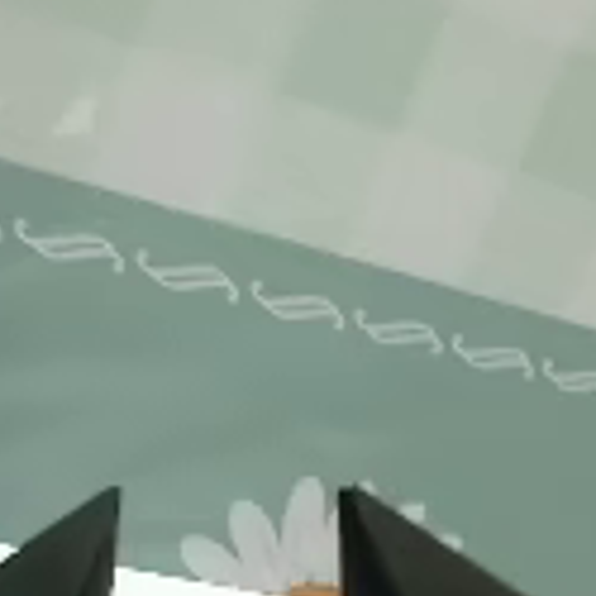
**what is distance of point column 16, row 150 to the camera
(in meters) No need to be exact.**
0.29 m

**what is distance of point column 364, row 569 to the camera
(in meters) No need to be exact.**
0.17 m

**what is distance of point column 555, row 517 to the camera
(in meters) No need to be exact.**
0.39 m

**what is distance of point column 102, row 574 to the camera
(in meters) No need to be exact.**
0.17 m

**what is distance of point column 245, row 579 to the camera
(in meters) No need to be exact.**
0.36 m

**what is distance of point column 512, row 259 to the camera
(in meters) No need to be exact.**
0.35 m

